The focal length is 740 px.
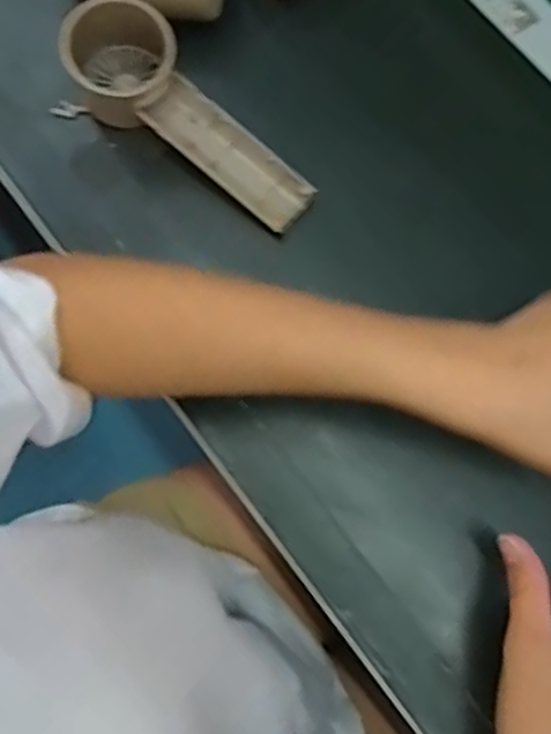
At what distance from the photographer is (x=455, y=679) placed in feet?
1.250

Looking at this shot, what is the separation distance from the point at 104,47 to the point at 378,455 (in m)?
0.289

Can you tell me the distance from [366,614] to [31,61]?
37.8 centimetres

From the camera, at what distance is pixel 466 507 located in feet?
1.320

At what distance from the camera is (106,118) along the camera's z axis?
0.441 m

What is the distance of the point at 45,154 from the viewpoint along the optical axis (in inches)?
17.28

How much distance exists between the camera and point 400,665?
38.1cm

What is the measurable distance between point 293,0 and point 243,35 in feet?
0.131

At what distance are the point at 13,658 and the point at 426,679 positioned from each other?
23.3 centimetres

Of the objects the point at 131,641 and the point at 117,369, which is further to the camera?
the point at 117,369

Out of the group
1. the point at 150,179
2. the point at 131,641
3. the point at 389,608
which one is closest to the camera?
the point at 131,641

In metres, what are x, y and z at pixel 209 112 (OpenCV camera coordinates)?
(-0.038, -0.148, 0.418)

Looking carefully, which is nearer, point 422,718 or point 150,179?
point 422,718

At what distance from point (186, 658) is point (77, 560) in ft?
0.167

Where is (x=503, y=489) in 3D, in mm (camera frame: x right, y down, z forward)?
(124, 65, 401)

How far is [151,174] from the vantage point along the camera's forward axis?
1.415ft

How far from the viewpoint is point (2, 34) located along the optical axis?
46.0 cm

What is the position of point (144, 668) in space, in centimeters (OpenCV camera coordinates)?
(-4.1, 9.5, 25.1)

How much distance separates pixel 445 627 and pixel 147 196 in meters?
0.286

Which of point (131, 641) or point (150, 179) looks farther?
point (150, 179)

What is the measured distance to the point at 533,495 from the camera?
0.398 m

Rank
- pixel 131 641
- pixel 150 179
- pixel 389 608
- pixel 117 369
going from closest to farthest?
pixel 131 641, pixel 117 369, pixel 389 608, pixel 150 179

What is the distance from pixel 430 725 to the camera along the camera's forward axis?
375 millimetres
